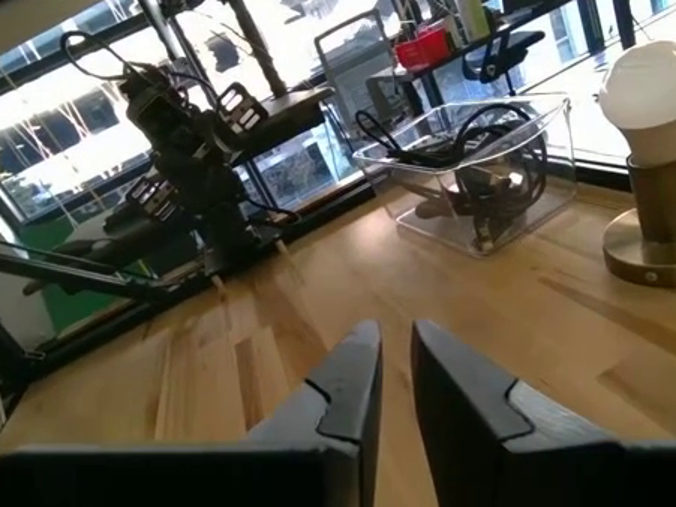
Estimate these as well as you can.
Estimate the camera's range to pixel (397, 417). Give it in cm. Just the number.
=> 33.1
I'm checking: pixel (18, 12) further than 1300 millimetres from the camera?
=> Yes.
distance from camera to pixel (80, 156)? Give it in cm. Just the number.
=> 324.5
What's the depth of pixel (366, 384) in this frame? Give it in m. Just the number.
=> 0.073
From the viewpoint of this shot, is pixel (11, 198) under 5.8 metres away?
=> Yes.
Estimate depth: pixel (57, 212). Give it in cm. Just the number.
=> 328.6
